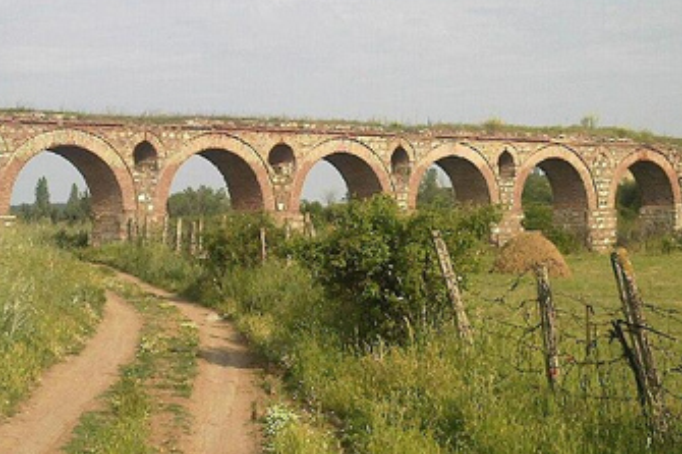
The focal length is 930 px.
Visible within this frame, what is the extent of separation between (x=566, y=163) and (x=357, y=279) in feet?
74.5

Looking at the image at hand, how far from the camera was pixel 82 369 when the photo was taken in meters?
9.56

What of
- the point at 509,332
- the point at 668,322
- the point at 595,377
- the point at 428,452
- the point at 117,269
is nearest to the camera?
the point at 428,452

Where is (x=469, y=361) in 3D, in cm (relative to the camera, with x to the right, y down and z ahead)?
(103, 110, 783)

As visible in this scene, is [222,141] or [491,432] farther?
[222,141]

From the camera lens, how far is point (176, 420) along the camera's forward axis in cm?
775

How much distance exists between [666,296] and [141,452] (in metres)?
11.4

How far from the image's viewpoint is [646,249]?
29305 millimetres

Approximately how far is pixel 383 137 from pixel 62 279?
15138mm

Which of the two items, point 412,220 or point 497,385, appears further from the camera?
point 412,220

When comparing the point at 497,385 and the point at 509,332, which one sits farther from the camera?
the point at 509,332

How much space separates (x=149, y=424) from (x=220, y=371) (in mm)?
2500

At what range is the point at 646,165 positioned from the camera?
3316 centimetres

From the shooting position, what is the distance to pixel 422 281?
940 cm

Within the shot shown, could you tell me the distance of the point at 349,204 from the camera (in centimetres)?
1064

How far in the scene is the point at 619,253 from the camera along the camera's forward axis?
20.8ft

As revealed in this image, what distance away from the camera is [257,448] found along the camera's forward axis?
23.1 ft

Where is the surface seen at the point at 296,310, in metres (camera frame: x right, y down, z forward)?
(-0.60, 1.08, 12.05)

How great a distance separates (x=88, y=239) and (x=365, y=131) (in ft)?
28.3

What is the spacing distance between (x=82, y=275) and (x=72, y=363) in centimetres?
677

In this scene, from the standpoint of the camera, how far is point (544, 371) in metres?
7.25

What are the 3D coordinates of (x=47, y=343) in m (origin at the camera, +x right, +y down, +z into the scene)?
(-3.20, 1.27, 9.85)

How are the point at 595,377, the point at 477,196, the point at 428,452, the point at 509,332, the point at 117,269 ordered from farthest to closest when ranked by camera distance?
the point at 477,196, the point at 117,269, the point at 509,332, the point at 595,377, the point at 428,452
